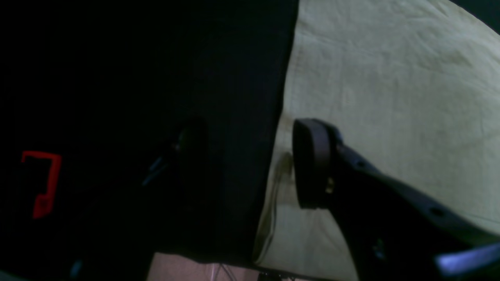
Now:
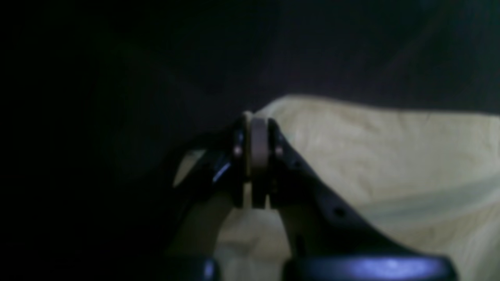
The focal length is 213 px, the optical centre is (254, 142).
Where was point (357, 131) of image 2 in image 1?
[438, 27]
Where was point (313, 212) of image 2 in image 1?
on the gripper
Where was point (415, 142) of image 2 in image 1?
[484, 49]
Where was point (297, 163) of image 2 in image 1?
on the gripper
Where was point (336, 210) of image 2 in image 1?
on the gripper
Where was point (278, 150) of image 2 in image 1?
on the gripper
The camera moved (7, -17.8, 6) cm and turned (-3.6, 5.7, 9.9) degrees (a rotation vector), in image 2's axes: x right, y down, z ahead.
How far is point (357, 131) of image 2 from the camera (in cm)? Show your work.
In image 1: (438, 27)
Lens distortion: small
Corrected for the turn = (438, 27) rotated by (3.6, -5.7, -9.9) degrees = (388, -9)
Shift in y = -9 - 131 = -140 px
Pixels from centre = -9 - 142 = -151 px
Depth = (focal length * move down - pixels from centre * move ahead) / shift = (213 * (-17.8) - (-151) * 6) / (-140) = (-3791.4 - (-906)) / (-140) = -2885.4 / (-140) = 20.6 cm
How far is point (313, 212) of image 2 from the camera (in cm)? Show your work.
In image 1: it moves with the camera, so can't triangulate
Depth ~ 6.5 cm
